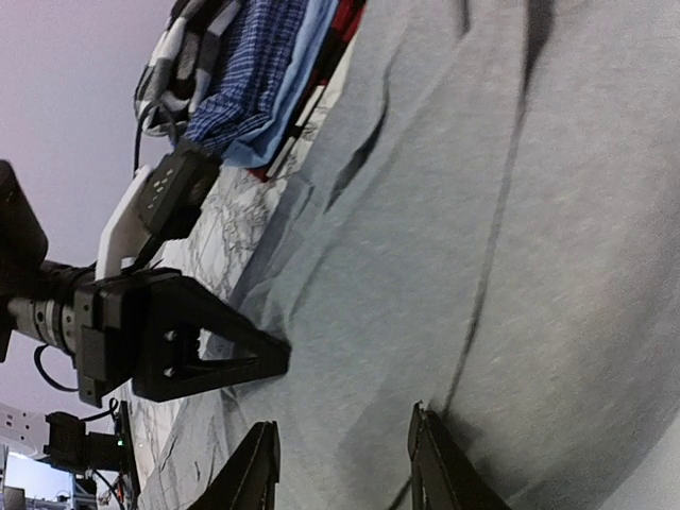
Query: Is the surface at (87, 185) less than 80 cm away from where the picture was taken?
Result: Yes.
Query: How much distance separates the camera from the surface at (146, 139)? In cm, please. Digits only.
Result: 51.2
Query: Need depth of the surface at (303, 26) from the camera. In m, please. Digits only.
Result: 0.237
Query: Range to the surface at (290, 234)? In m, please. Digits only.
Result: 0.211
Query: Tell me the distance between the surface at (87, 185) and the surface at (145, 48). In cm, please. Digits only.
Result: 23.6
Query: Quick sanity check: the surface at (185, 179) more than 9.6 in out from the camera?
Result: No.
